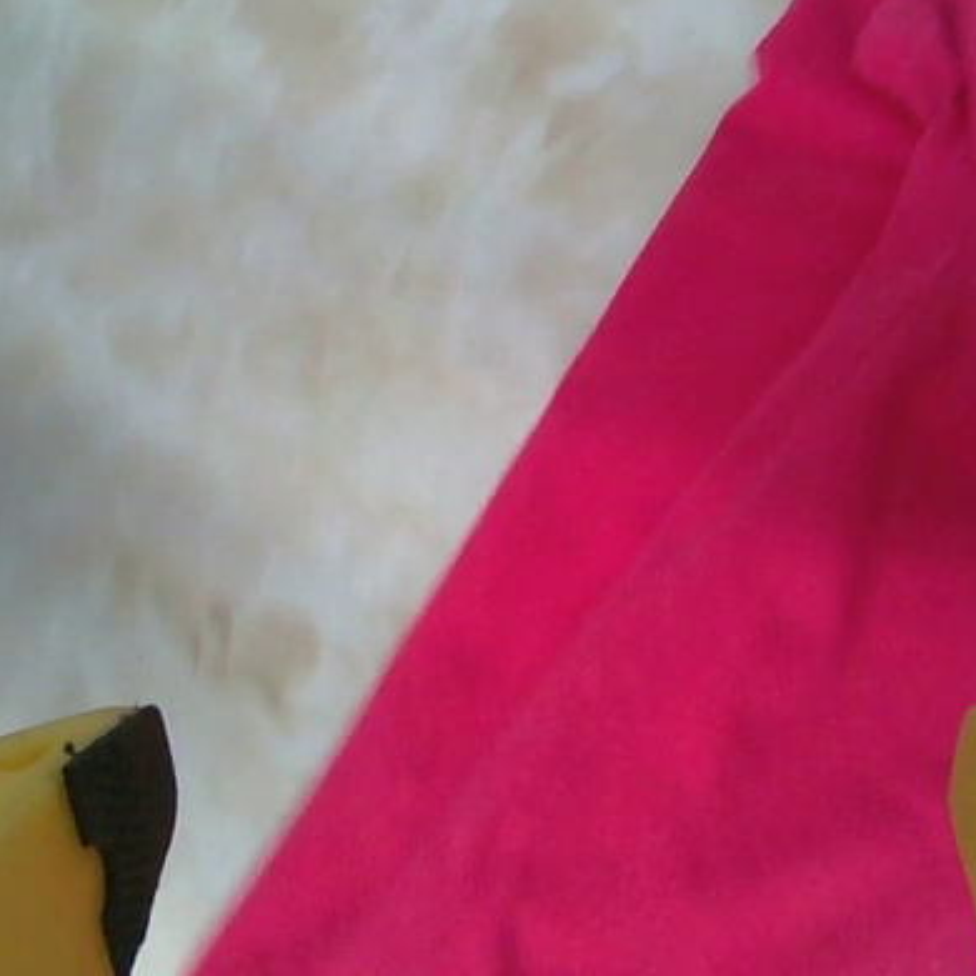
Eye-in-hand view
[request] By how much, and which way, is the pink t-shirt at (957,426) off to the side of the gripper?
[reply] Something like 9.5 cm right.
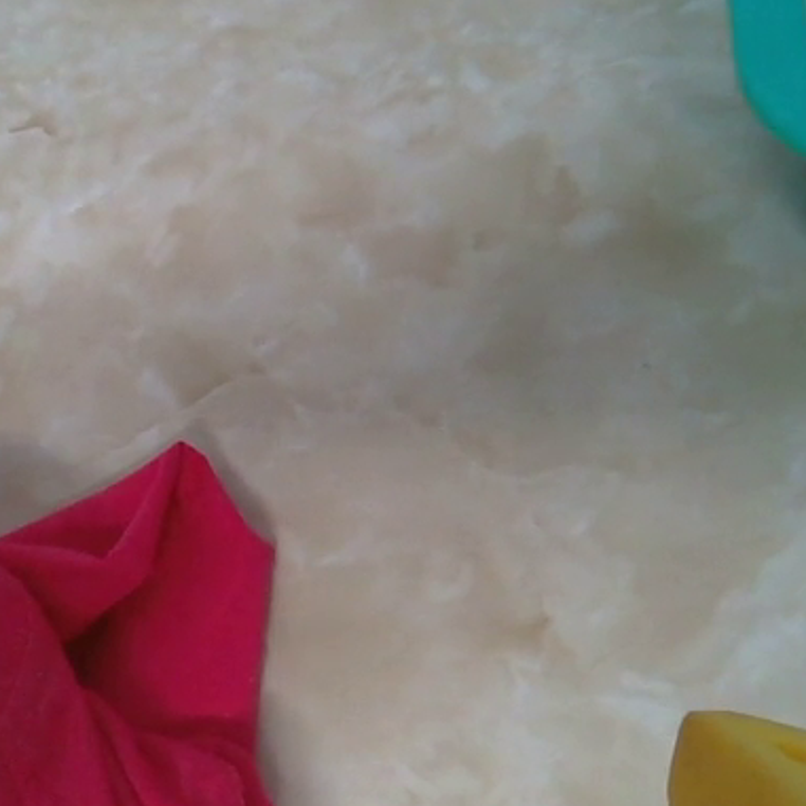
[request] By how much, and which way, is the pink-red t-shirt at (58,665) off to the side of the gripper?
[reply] Something like 7.4 cm left.
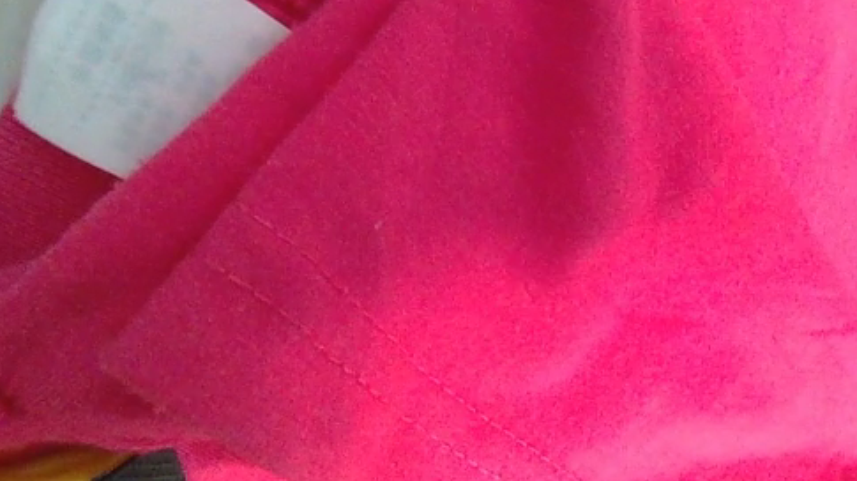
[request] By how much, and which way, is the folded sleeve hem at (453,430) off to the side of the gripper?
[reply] Something like 1.1 cm left.
